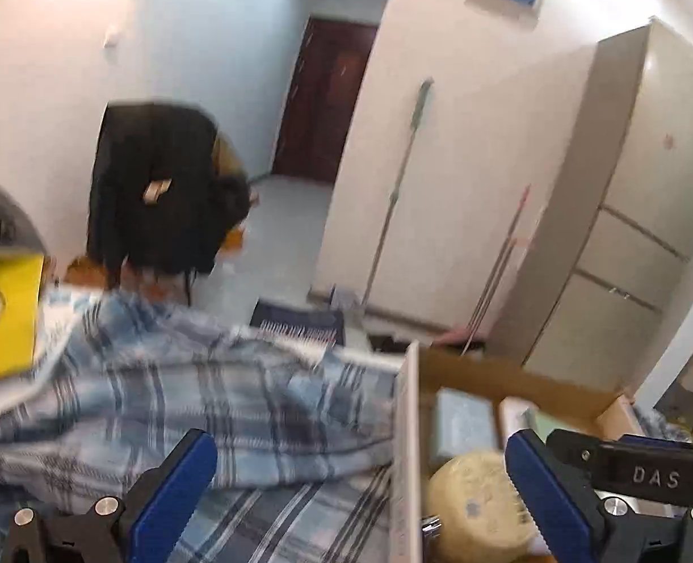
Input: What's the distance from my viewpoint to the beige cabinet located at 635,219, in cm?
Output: 89.2 centimeters
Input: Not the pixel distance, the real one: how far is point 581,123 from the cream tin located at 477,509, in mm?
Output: 1601 millimeters
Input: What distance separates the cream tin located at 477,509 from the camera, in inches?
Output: 5.5 inches
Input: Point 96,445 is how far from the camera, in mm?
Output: 129 millimeters
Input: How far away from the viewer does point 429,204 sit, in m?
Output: 1.493 meters
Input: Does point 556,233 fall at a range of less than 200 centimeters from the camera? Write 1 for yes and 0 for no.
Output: 1
